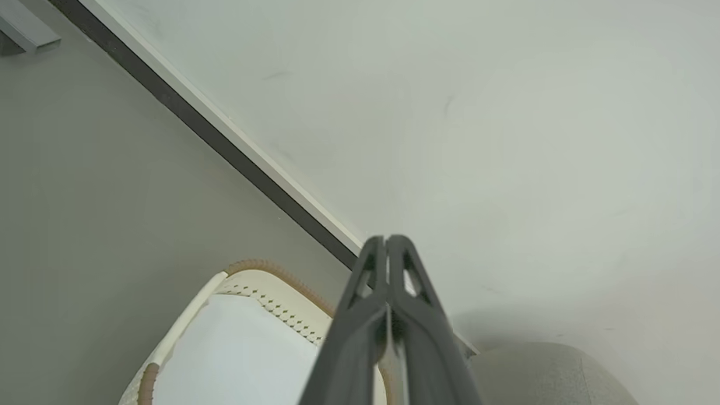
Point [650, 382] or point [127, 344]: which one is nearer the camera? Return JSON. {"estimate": "point [127, 344]"}
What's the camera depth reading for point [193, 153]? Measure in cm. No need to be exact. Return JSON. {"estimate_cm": 67}
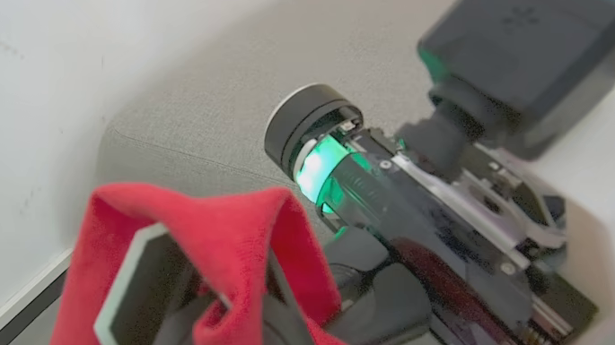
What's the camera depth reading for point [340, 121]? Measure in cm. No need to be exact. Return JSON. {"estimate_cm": 20}
